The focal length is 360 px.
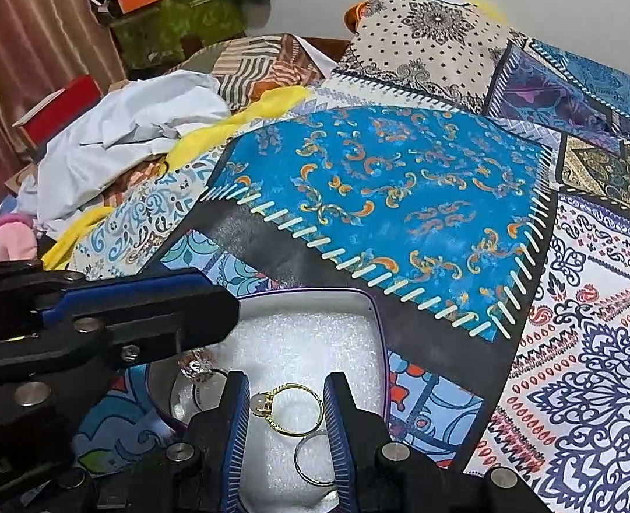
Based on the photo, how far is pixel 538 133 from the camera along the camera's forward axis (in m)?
0.316

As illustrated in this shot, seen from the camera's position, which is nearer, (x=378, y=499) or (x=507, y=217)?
(x=378, y=499)

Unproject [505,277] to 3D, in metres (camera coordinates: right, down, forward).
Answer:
(0.108, 0.009, 0.183)

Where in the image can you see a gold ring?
(290,409)

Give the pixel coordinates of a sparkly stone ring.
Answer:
(194,365)

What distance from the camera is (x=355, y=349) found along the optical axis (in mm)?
142

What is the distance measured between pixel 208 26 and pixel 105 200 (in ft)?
3.796

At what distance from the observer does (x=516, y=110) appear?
424 millimetres

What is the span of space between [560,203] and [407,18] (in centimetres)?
40.7

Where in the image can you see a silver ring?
(313,461)

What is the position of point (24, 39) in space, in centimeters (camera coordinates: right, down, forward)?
(-122.4, -102.4, 97.2)

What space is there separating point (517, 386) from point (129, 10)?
155.6cm

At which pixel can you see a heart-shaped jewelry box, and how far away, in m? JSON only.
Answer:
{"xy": [375, 318], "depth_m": 0.144}

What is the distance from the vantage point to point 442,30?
0.425m

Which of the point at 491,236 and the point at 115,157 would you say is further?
the point at 115,157

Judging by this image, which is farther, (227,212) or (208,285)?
(227,212)

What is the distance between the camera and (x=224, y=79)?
84.7 centimetres

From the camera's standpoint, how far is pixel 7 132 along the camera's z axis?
42.69 inches

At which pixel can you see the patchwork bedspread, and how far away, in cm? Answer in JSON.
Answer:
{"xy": [409, 190], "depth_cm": 22.7}

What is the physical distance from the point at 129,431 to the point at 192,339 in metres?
0.089

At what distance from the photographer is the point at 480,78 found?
42.3cm

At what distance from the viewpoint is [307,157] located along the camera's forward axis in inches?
9.34
